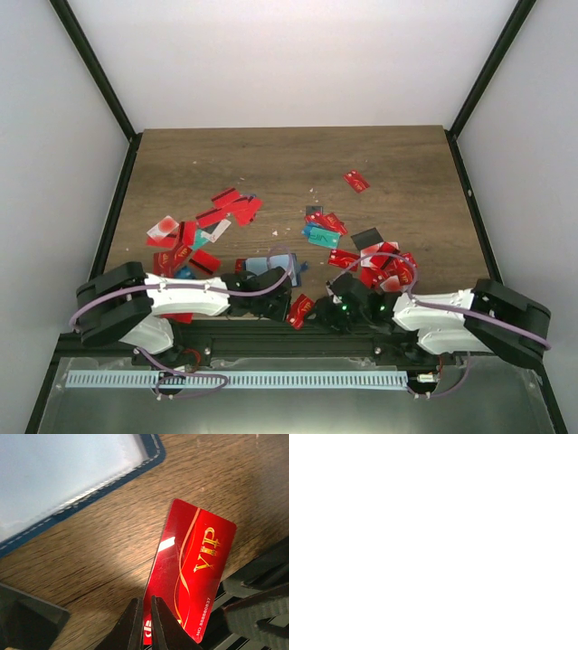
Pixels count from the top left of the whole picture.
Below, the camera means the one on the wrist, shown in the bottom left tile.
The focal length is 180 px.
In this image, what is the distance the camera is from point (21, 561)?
0.071 m

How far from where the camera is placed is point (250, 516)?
0.404ft

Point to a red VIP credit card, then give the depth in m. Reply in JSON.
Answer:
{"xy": [189, 574], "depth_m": 0.108}

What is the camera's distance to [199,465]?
0.325ft

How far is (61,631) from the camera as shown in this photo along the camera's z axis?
3.24 inches

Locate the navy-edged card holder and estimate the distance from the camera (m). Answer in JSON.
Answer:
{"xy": [68, 474], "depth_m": 0.060}

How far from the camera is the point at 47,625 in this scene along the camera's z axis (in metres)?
0.079

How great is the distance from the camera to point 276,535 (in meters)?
0.140

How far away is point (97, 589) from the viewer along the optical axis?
0.086m

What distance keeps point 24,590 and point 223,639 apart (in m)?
0.134

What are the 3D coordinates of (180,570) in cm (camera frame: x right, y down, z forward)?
(2.0, 1.6, 10.4)

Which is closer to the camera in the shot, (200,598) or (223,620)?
(200,598)

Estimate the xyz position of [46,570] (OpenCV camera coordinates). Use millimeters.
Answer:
(-43, 12, 76)

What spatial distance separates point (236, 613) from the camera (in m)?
0.098

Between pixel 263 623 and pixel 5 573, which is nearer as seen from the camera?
pixel 5 573

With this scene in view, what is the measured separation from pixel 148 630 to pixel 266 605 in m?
0.064

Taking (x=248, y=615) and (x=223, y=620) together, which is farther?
(x=223, y=620)

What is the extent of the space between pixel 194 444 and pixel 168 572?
0.237 feet
